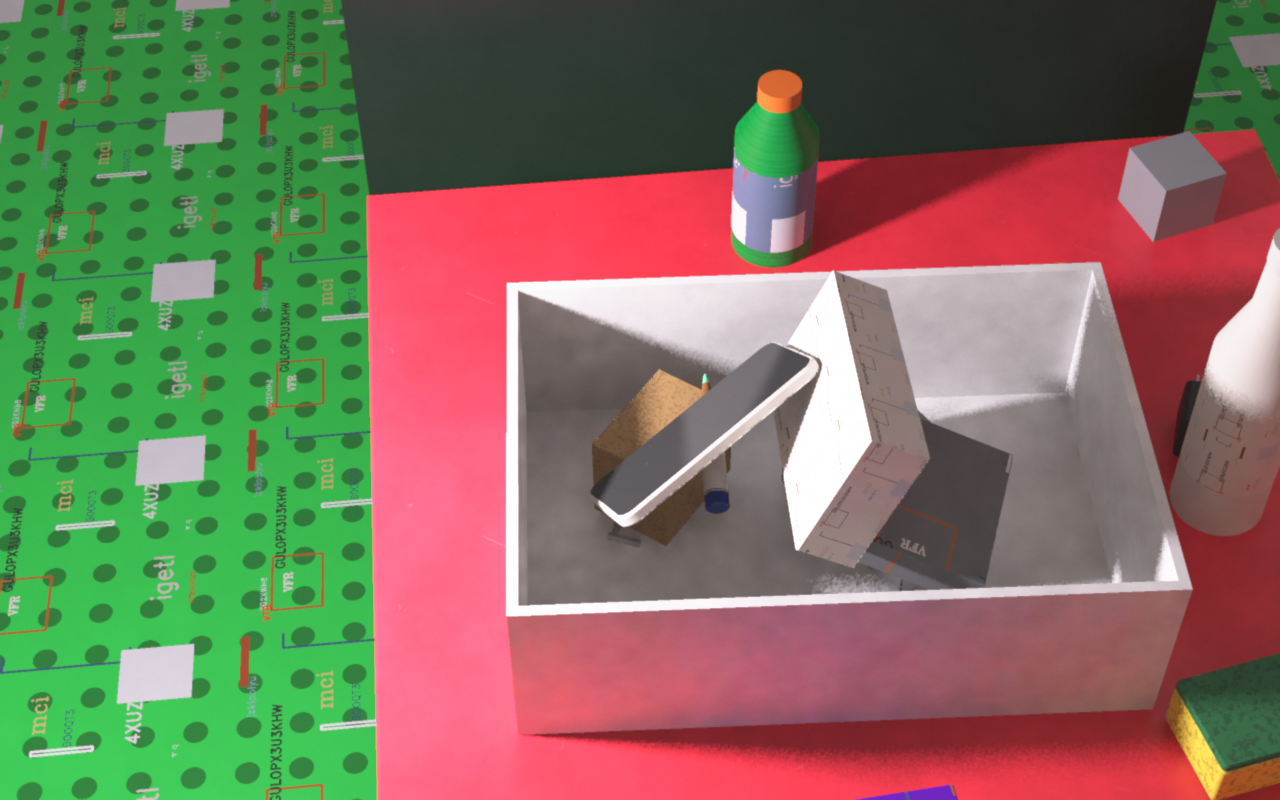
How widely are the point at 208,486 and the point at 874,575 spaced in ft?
3.605

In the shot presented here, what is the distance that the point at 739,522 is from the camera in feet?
4.236

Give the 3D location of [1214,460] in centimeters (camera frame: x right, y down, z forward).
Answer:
(35.6, 3.7, 123.9)

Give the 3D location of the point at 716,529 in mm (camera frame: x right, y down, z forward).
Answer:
(49, 83, 1287)

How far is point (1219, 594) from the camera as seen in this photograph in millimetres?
1254

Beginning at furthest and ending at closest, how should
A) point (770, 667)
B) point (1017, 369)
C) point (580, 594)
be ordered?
point (1017, 369)
point (580, 594)
point (770, 667)

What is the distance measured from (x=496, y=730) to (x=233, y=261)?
52.39 inches

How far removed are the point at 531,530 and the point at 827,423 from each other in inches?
9.52

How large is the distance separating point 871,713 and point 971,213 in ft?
1.497

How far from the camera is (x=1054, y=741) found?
1.183 meters

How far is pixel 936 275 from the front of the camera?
1275mm

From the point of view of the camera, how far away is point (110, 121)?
101.61 inches

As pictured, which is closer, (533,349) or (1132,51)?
(533,349)

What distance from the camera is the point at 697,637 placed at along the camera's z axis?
1.122 metres

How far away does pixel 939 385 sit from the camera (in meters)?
1.354

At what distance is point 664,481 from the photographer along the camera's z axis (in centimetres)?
115.7

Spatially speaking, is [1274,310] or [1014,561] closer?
[1274,310]
